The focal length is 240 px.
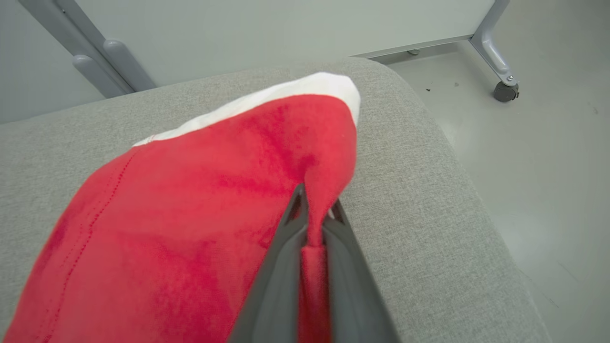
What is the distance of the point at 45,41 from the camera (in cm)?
38.2

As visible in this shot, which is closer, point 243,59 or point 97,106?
point 97,106

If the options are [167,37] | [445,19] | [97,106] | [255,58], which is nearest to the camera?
[97,106]

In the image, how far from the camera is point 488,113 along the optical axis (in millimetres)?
572

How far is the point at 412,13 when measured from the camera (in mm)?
553

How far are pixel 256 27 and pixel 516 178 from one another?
0.639m

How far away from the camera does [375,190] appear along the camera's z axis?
0.555 ft

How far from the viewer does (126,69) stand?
48.6 cm

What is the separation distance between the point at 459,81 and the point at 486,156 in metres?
0.245

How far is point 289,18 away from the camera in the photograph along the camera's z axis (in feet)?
1.608

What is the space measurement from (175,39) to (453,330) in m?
0.606

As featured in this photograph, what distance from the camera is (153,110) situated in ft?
0.554

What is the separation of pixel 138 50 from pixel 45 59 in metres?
0.162

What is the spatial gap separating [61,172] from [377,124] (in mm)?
225

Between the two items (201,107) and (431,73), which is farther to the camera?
(431,73)

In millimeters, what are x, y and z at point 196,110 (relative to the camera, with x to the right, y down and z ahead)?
(-80, -45, 173)

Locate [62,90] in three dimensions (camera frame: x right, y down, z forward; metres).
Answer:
(-0.485, -0.165, 0.448)

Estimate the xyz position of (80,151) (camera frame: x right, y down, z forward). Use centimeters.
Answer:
(-14.9, -1.4, 15.1)

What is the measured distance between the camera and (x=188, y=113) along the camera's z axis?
17.1 cm

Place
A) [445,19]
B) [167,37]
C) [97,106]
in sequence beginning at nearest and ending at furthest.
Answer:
1. [97,106]
2. [167,37]
3. [445,19]

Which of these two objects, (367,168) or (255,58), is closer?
(367,168)

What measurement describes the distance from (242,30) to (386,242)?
1.691 feet

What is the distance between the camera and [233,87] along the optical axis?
0.190 meters
